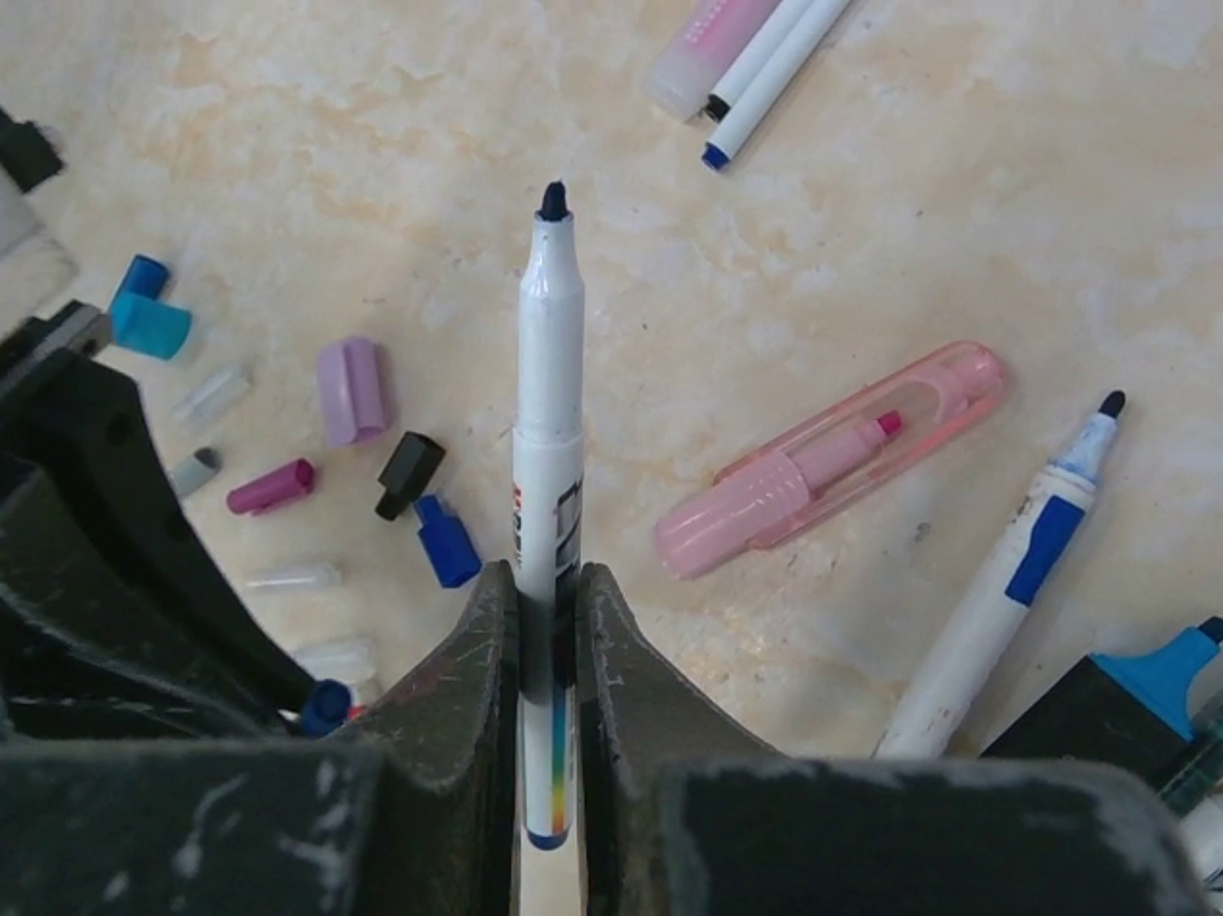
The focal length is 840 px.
I'm curious how long the pink highlighter near (865, 438) is.
[A] 4.3 in
[B] 6.9 in
[C] 1.6 in
[D] 2.6 in

[A]

How long would a straight line from the pink highlighter near (865, 438) to the black cap near (417, 458) be?
[A] 6.1 in
[B] 9.8 in

[A]

What is the depth value of the white pen near (546, 438)?
[A] 4.3 in
[B] 8.4 in
[C] 2.2 in

[A]

Tell me the width of the pink highlighter near (865, 438) in the real world.
[A] 2.4 in
[B] 1.0 in
[C] 1.6 in

[B]

From the camera's point of view, which is nearer: the pink highlighter near (865, 438) or the black cap near (417, 458)?
[A] the black cap
[B] the pink highlighter

[B]

